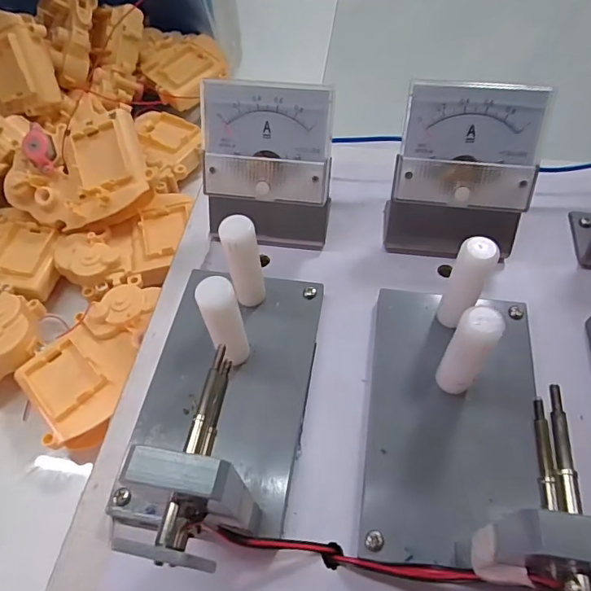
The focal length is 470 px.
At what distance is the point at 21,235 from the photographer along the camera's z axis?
1.096 feet

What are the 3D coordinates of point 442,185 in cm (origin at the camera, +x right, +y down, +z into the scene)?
(7.2, -5.4, 23.2)

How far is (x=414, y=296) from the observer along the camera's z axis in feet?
0.76

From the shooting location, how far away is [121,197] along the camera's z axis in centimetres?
31.7

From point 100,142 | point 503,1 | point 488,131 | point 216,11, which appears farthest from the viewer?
point 503,1

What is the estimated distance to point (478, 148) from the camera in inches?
8.87

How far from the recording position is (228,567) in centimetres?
18.0

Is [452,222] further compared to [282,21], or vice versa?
[282,21]

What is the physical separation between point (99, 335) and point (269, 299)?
0.12 meters

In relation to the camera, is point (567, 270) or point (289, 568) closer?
point (289, 568)

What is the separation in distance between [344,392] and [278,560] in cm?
7.4

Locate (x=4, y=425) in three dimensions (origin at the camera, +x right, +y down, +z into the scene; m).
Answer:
(-0.178, 0.080, 0.289)

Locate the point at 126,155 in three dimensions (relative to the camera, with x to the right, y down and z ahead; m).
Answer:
(-0.112, -0.093, 0.313)

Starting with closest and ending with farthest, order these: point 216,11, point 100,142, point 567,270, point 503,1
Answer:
point 567,270 < point 100,142 < point 216,11 < point 503,1

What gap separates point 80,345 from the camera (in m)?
0.28

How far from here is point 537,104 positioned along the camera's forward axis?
21.3 centimetres

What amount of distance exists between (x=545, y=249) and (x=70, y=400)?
274 millimetres

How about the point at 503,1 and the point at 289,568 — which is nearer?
the point at 289,568

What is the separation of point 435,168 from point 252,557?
19.0 centimetres

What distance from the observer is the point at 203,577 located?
179mm

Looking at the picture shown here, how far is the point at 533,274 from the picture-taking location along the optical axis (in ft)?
0.82

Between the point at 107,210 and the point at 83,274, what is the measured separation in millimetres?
46

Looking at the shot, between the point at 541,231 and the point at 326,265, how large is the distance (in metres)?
0.12
